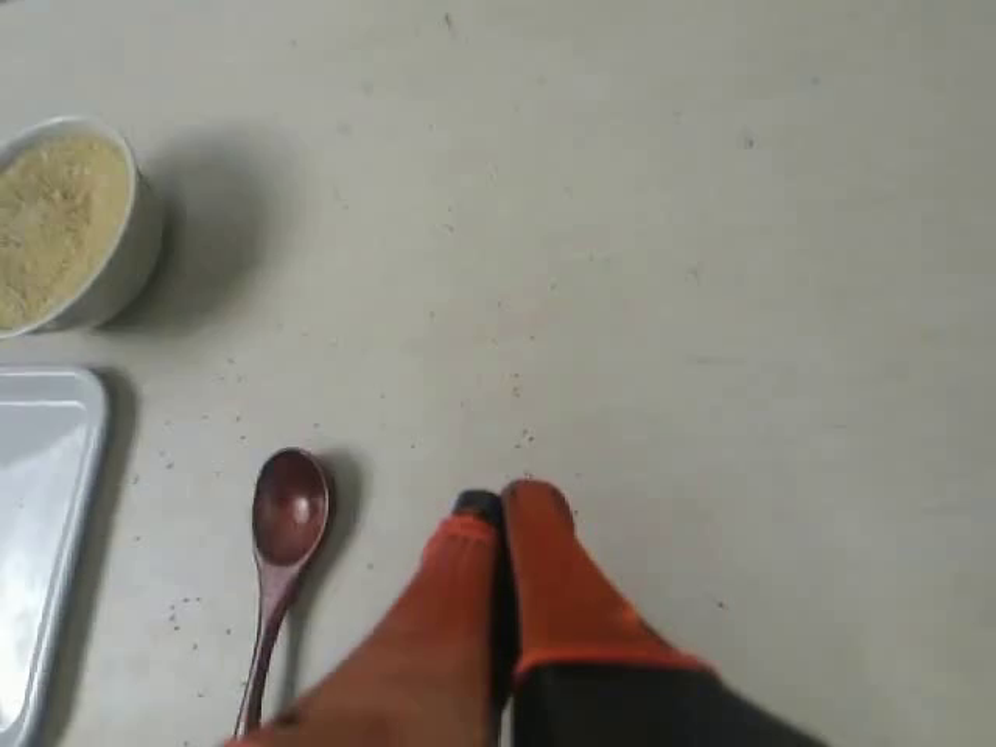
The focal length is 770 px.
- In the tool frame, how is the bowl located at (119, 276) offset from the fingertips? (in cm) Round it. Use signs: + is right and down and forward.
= (-18, 3, 26)
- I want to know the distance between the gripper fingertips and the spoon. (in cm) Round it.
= 24
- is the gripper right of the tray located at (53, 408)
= Yes.
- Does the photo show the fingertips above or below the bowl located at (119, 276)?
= Below.
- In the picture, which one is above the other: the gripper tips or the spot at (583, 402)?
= The spot at (583, 402).
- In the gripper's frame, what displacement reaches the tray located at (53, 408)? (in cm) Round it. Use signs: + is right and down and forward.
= (-24, 11, 29)
